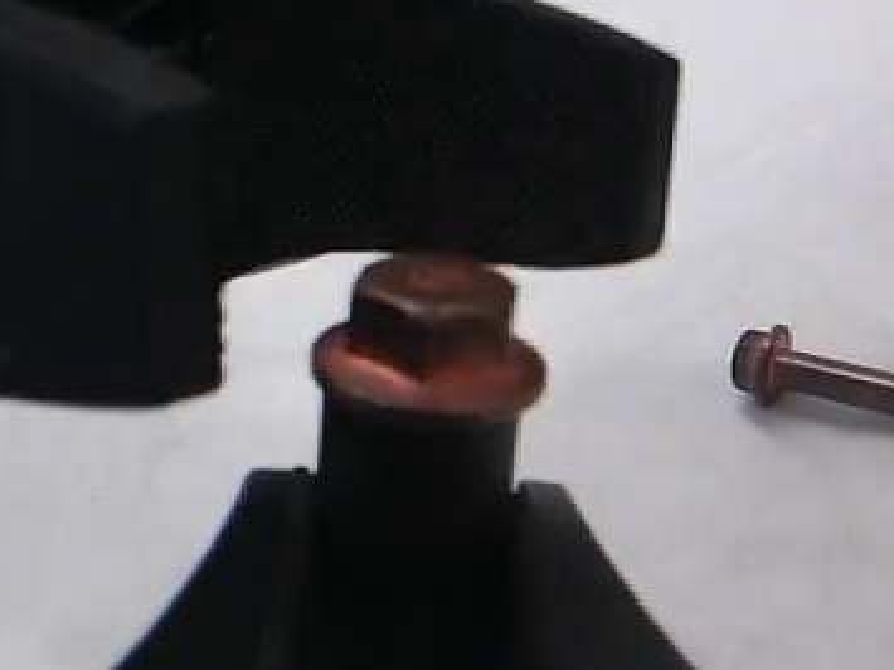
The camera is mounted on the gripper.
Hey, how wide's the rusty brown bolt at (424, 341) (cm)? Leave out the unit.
1.6

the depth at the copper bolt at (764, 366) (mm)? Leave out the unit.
288

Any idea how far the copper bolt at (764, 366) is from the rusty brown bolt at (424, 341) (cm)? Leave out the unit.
20.6

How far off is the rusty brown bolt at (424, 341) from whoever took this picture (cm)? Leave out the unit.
9.9

